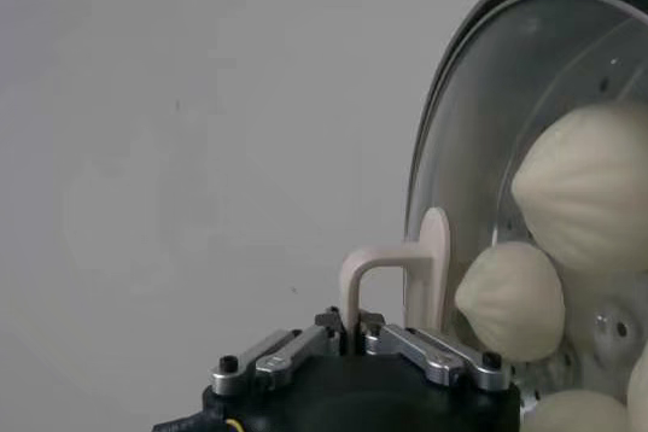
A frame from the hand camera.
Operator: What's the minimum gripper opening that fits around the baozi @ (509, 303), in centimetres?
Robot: Approx. 6.0 cm.
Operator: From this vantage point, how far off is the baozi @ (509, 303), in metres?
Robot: Approx. 0.236 m.
